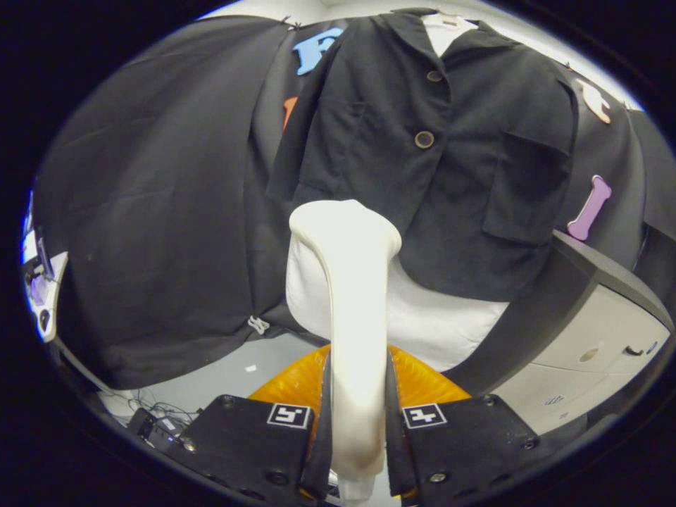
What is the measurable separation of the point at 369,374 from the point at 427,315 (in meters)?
0.224

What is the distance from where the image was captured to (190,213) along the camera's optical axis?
716 mm

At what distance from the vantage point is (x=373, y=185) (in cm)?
28.5

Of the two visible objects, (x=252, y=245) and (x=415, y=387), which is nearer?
(x=415, y=387)

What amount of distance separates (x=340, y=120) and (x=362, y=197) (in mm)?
153

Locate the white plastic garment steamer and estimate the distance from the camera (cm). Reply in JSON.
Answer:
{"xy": [346, 282], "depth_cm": 13.5}

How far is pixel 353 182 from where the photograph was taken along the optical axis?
303mm

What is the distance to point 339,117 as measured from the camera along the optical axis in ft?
0.950

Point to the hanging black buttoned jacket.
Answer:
(441, 162)

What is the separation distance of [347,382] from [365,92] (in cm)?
38.8

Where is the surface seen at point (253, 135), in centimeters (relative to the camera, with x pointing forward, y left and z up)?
(77.9, 37.2, 56.3)

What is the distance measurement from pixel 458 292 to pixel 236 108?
0.983 meters

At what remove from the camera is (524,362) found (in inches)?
8.66

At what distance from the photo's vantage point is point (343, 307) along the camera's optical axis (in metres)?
0.126

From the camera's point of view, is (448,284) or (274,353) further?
(274,353)

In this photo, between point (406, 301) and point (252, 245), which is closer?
point (406, 301)

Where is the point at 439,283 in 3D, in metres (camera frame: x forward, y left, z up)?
(0.269, -0.129, -0.044)

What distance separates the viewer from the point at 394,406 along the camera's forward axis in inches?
2.73

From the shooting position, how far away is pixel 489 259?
0.233 metres
